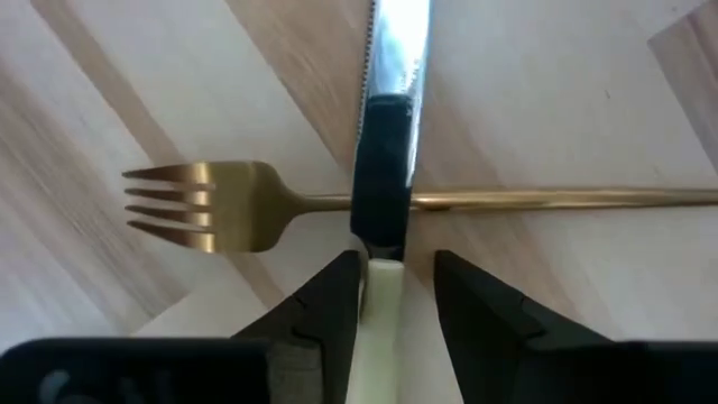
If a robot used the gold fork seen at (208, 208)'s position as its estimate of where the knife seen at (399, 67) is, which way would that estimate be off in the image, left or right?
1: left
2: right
1
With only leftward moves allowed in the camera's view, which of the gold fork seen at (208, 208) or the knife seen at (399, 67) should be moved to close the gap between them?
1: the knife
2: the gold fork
1
